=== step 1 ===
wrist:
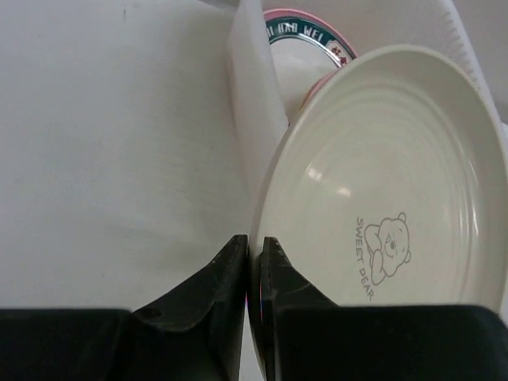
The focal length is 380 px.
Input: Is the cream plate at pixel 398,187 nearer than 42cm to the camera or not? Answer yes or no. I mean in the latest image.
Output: Yes.
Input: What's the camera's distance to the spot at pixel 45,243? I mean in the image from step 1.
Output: 34.0cm.
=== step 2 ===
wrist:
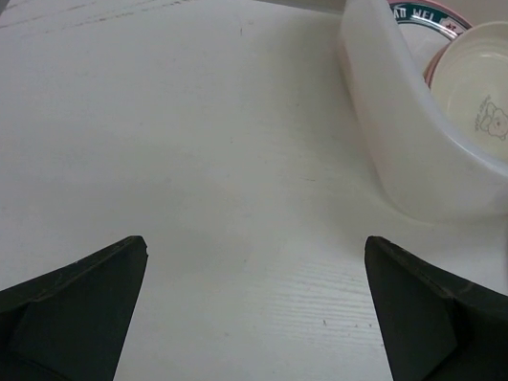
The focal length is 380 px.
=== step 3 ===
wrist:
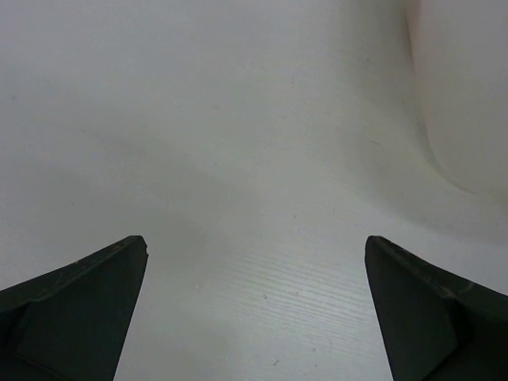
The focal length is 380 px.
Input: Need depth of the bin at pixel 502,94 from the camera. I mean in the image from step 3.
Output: 27.0cm.
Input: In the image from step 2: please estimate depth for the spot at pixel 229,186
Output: 39.0cm.
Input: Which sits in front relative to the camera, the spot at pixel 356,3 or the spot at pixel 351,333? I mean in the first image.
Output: The spot at pixel 351,333.
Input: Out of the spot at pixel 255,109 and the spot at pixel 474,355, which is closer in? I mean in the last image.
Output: The spot at pixel 474,355.
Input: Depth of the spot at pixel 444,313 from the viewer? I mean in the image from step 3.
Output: 8.0cm.
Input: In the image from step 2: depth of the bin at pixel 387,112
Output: 32.7cm.
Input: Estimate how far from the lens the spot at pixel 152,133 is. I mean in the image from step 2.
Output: 41.1cm.
